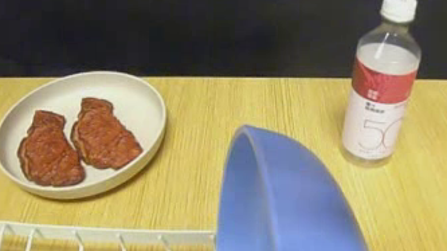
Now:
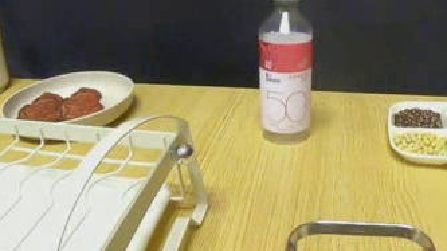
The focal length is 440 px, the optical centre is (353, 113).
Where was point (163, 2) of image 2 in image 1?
out of view
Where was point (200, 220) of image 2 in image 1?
out of view
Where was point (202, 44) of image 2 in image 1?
[210, 16]
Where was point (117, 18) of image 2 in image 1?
out of view
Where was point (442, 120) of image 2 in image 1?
out of view
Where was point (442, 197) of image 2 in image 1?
out of view
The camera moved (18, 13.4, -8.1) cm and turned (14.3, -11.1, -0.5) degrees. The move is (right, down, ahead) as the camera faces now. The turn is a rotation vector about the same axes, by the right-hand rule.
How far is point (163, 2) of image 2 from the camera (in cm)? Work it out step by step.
In image 1: out of view, so can't triangulate
Estimated depth ~ 65.6 cm
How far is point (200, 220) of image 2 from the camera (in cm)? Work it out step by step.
In image 1: out of view, so can't triangulate
Estimated depth ~ 33.1 cm
